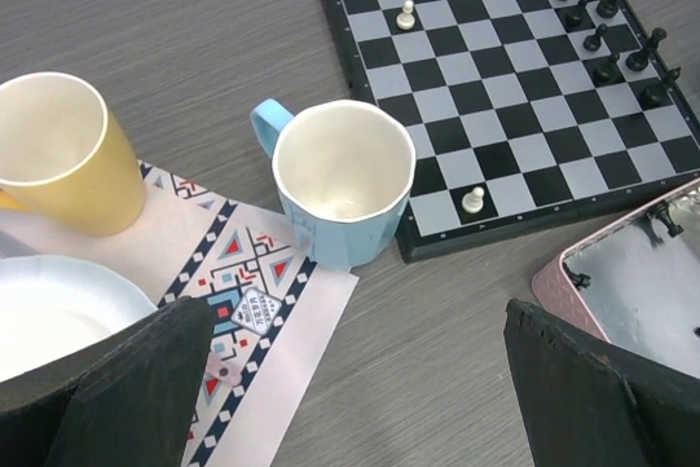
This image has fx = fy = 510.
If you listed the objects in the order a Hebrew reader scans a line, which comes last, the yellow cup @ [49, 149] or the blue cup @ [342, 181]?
the yellow cup
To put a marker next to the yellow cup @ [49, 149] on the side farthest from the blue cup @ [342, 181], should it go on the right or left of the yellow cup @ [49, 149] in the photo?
left
